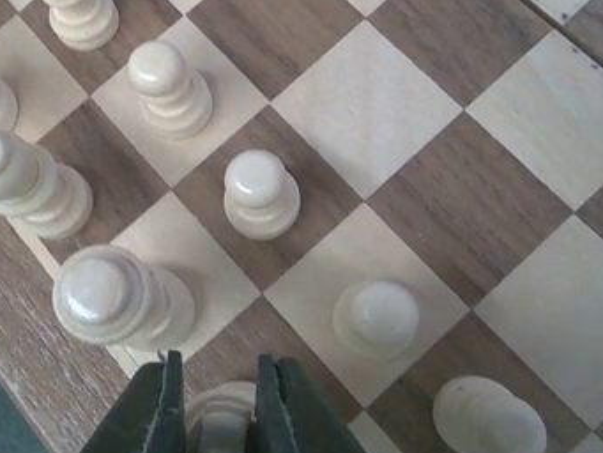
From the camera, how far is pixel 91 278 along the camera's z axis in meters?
0.103

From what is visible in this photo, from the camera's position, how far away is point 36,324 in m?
0.148

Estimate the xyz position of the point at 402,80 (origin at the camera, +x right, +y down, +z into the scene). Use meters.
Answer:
(0.022, -0.033, 0.157)

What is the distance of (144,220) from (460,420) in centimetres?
7.5

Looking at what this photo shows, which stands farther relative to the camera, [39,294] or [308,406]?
[39,294]

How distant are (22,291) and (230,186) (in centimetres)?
5.8

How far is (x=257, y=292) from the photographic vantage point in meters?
0.149

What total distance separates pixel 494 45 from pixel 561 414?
7.8 centimetres

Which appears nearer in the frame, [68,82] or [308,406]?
[308,406]

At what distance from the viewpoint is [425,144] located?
0.155 meters

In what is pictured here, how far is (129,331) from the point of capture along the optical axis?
0.354 feet

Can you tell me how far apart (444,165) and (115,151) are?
2.87 inches

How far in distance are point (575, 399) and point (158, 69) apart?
103 millimetres

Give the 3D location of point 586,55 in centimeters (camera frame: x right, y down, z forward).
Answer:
(6.2, -3.8, 15.8)

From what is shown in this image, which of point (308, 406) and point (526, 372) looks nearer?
point (308, 406)

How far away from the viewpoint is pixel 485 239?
0.151 m

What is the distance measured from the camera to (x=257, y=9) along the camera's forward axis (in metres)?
0.160

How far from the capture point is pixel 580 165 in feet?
0.504

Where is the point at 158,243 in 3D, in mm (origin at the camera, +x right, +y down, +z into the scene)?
(-32, 4, 151)

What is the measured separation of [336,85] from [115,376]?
80 millimetres

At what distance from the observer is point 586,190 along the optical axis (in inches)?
6.01
